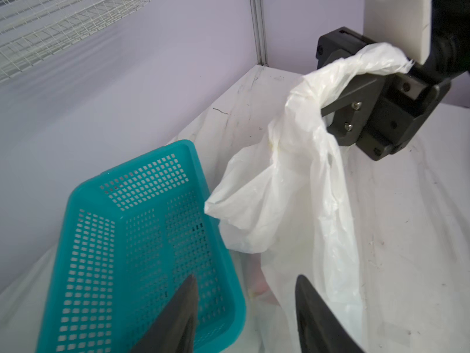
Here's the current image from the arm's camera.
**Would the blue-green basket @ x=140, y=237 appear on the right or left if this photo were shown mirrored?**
right

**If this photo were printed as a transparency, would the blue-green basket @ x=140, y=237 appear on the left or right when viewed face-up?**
left

